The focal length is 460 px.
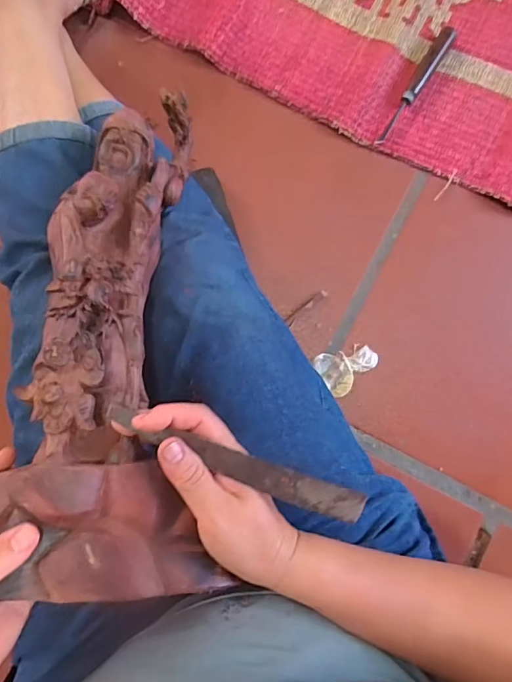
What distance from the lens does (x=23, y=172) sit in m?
0.443

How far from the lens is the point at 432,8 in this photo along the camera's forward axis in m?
0.601

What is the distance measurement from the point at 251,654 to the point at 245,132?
21.93 inches

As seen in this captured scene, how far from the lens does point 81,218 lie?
0.374 meters

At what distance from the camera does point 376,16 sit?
0.600 metres

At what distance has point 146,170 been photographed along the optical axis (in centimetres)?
43.2

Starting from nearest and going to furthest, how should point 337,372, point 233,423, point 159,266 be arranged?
point 233,423
point 159,266
point 337,372

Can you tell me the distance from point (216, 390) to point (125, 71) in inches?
17.80

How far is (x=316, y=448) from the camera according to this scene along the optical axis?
39.2 cm

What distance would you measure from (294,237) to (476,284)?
0.237 meters

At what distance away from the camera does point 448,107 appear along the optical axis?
0.597 m

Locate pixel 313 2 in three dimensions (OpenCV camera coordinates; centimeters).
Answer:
(7.5, -44.3, 60.3)

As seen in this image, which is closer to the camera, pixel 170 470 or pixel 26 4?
pixel 170 470

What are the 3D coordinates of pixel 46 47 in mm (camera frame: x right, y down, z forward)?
(-221, -310, 487)

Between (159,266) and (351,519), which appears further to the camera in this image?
(159,266)

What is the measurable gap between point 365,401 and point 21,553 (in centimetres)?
41.5

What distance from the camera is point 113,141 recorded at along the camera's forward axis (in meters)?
0.414

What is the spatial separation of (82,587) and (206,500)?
9.0 cm

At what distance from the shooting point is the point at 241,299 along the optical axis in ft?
1.473

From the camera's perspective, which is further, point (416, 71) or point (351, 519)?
point (416, 71)

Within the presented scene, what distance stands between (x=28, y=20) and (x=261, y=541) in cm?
54.1

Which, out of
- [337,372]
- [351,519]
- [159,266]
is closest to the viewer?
[351,519]

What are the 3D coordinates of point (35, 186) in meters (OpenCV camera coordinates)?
(-0.210, -0.147, 0.439)
